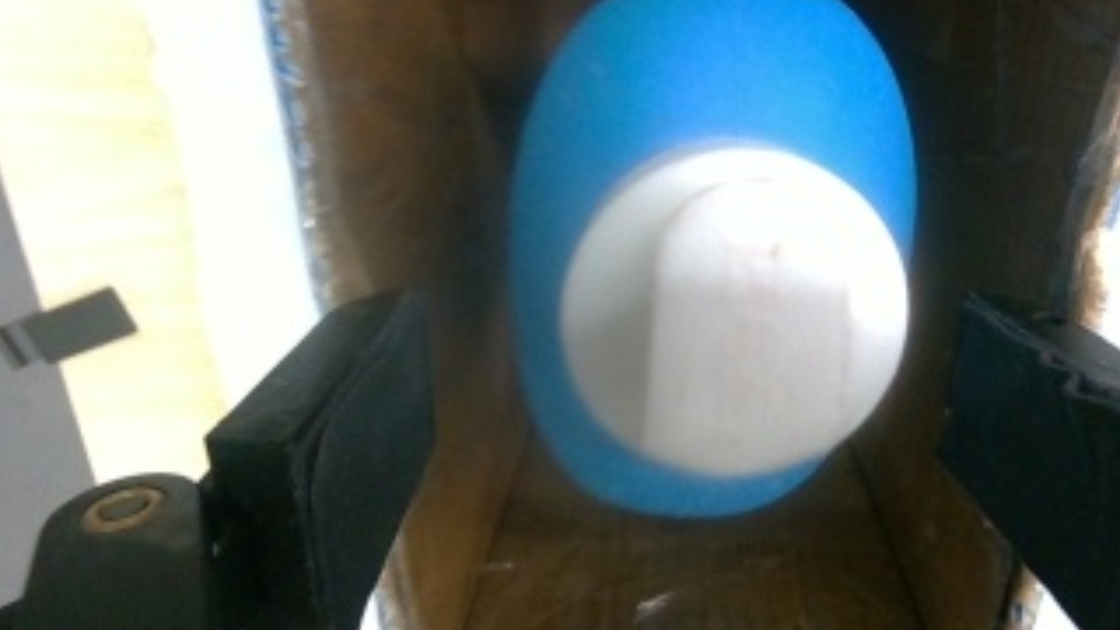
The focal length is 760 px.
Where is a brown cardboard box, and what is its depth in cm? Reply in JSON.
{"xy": [841, 596], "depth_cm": 14.6}
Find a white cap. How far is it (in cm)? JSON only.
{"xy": [736, 288], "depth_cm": 6.2}
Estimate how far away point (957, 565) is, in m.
0.13
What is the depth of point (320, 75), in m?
0.09
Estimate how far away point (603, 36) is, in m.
0.09
